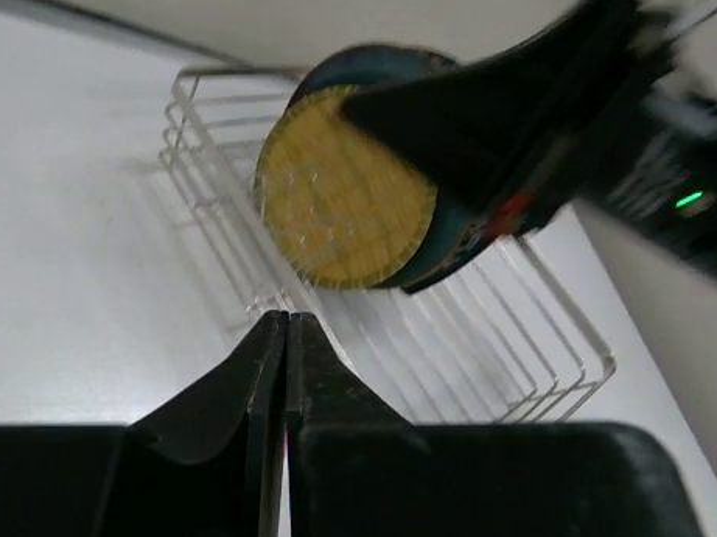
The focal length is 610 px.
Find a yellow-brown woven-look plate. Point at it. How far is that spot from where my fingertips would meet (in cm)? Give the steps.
Where the fingertips would meet: pixel (286, 321), depth: about 14.9 cm
Yellow-brown woven-look plate: pixel (346, 210), depth: about 54.0 cm
Forward = object depth - fingertip depth = 54.0 - 14.9 = 39.1 cm
Right of the fingertips: about 3.7 cm
Down from the fingertips: about -5.5 cm
Straight-line distance = sqrt(forward^2 + right^2 + down^2) = sqrt(39.1^2 + 3.7^2 + (-5.5)^2) = 39.7 cm
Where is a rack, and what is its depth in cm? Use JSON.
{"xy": [490, 346], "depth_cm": 67.7}
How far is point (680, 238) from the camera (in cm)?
22.7
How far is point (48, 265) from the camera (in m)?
0.46
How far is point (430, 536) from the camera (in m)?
0.03
